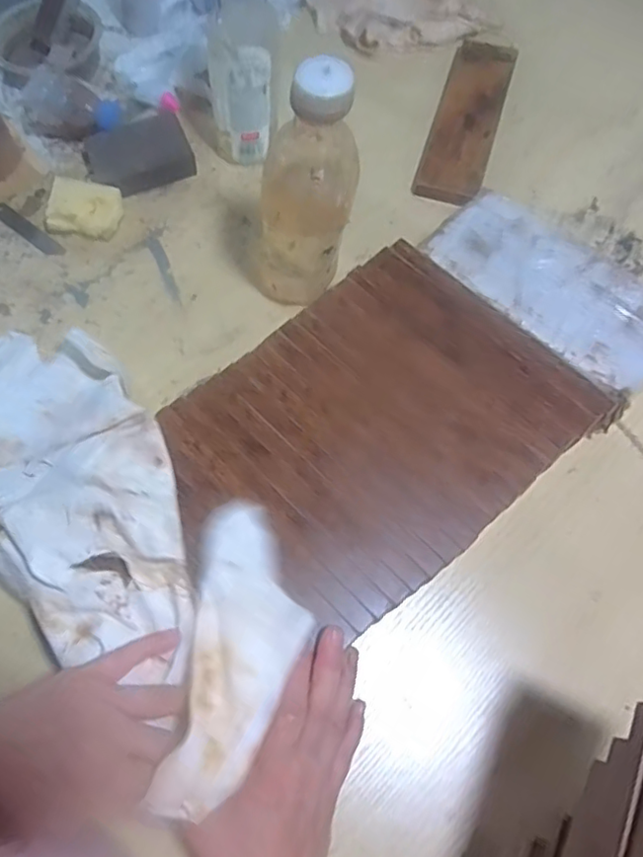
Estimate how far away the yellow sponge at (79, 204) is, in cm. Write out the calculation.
Edge pixels: (46, 202), (123, 217)
True size ≈ 7.6 cm
Size in the image = √((123 − 46)² + (217 − 202)²) = 78 px
Focal length ≈ 610 px
Distance = focal length × true size ÷ size in the image = 610 × 7.6 ÷ 78 = 59.4 cm
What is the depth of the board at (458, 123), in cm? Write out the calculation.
Edge pixels: (491, 43), (440, 202)
True size ≈ 17.2 cm
Size in the image = √((491 − 440)² + (202 − 43)²) = 167 px
Distance = focal length × true size ÷ size in the image = 610 × 17.2 ÷ 167 = 62.8 cm
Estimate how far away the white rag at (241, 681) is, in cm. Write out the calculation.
Edge pixels: (261, 506), (193, 823)
True size ≈ 20.0 cm
Size in the image = √((261 − 193)² + (823 − 506)²) = 324 px
Distance = focal length × true size ÷ size in the image = 610 × 20.0 ÷ 324 = 37.7 cm
